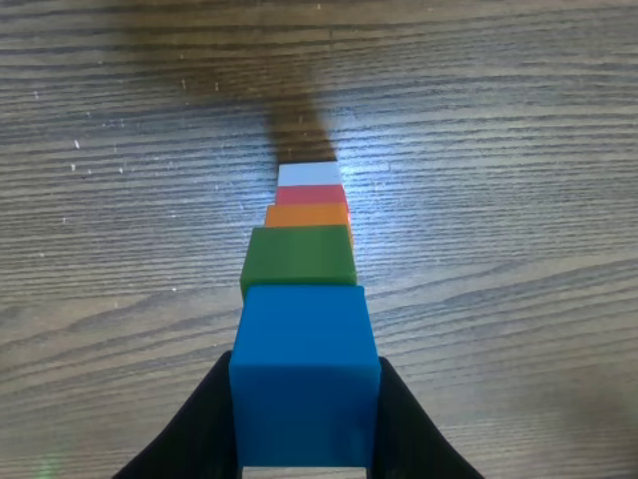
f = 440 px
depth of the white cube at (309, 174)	18 cm
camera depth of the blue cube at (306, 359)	8 cm
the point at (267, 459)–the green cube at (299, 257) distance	5 cm
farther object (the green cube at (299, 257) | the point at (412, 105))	the point at (412, 105)
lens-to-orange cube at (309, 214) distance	13 cm
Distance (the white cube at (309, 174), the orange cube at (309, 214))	5 cm
